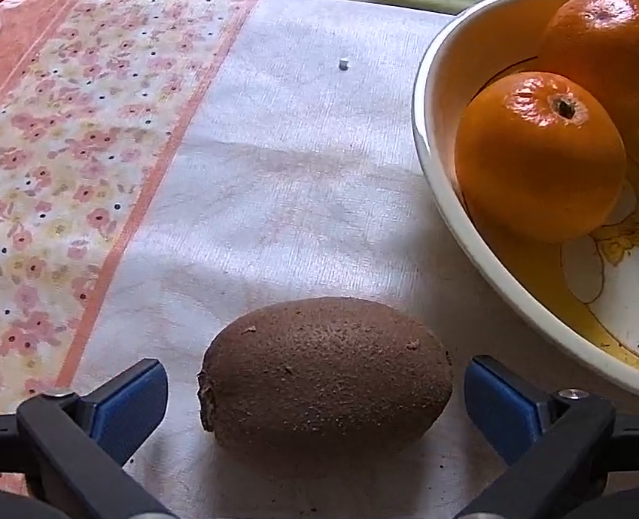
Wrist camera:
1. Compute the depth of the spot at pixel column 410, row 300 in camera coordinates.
0.181 meters.
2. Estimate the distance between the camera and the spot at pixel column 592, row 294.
0.173 meters.
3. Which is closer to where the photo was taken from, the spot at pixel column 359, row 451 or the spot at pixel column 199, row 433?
The spot at pixel column 359, row 451.
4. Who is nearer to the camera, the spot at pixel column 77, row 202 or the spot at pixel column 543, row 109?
The spot at pixel column 543, row 109.
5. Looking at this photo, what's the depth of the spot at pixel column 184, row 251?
0.191 meters.
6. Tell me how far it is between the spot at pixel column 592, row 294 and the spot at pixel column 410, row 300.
0.063 meters.
